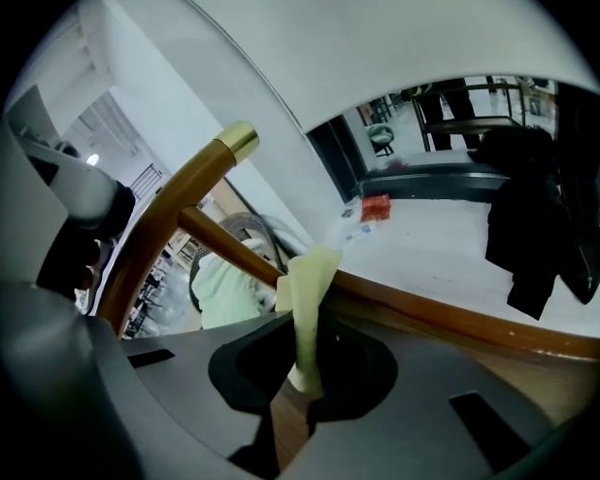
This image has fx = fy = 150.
(1) In this picture, how far from the camera is the cloth @ (307, 294), in cm? Round it. Format: JSON
Solution: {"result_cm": 9}
(2) Let me know the depth of point (199, 201). Give it in cm. Round it. Format: JSON
Solution: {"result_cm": 10}
(3) What's the distance from my viewpoint to point (302, 190), in cm? Round it. Format: JSON
Solution: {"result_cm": 51}
(4) Checking: how far is point (320, 165) from my camera right now, in cm? Round it. Format: JSON
Solution: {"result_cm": 54}
(5) What distance is there between the cloth @ (307, 294) and point (302, 328), in cm? Round it. Format: JSON
Solution: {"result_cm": 2}
(6) Hey, which is nearer the camera, point (173, 196) or point (362, 258)? Format: JSON
Solution: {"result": "point (173, 196)"}
